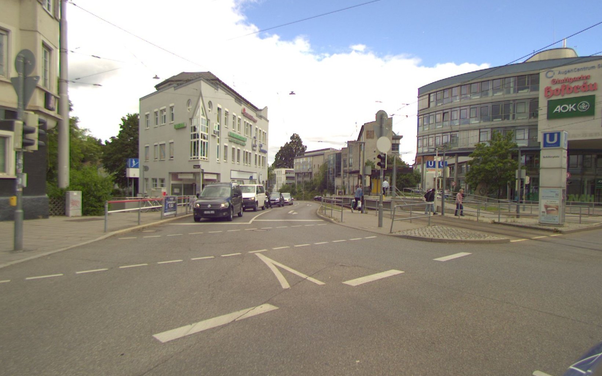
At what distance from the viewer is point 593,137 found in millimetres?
38834

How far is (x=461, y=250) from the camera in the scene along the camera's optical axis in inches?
343

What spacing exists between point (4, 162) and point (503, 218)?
2281 centimetres

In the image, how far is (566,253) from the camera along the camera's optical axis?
8609 mm

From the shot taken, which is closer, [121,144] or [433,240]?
[433,240]

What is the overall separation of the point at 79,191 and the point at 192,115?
1451 centimetres

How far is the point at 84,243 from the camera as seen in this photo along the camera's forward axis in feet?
29.5

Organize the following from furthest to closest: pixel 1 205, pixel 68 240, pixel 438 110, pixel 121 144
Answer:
pixel 438 110 > pixel 121 144 > pixel 1 205 > pixel 68 240

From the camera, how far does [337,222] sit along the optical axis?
15.3 meters

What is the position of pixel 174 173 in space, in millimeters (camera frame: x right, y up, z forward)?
(-11958, 1299, 33803)

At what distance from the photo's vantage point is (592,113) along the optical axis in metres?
37.9

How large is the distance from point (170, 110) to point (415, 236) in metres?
28.8

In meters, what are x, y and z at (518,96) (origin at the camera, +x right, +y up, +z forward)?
(28.89, 11.76, 49.50)

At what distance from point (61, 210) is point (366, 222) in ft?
46.7

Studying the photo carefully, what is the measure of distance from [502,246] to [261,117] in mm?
41625

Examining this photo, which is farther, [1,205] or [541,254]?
[1,205]

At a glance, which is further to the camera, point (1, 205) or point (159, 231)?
point (1, 205)

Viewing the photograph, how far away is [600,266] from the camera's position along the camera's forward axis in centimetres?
731

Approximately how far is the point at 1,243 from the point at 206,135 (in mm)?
22637

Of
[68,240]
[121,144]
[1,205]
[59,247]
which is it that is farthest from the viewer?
[121,144]

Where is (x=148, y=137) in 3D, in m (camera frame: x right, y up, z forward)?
(-15.89, 5.02, 37.23)

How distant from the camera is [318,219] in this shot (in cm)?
1736

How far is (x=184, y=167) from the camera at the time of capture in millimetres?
31256
